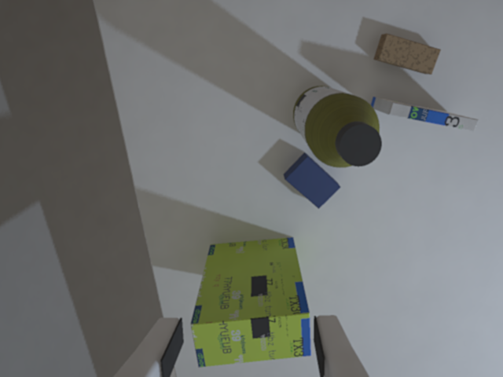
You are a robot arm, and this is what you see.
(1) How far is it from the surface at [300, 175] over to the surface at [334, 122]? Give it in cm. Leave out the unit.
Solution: 14.0
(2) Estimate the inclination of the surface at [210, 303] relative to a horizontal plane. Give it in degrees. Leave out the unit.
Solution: 90
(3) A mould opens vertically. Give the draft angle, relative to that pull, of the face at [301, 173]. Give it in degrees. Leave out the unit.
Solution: 90
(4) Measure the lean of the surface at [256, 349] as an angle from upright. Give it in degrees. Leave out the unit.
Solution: 90
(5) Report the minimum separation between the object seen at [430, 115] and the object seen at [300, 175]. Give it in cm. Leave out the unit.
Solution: 8.7
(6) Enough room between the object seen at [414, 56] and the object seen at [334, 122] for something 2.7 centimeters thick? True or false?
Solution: true
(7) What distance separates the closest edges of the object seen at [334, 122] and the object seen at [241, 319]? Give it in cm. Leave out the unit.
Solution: 12.8
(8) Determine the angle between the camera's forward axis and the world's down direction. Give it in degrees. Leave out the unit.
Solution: 20
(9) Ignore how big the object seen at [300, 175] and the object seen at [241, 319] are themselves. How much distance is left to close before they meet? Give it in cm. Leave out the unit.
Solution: 5.5
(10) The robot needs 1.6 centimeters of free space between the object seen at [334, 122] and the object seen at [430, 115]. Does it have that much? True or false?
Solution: true
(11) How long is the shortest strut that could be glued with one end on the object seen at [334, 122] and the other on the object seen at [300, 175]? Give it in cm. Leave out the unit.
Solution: 1.6
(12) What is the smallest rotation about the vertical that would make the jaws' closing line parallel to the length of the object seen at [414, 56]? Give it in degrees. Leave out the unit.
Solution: 14
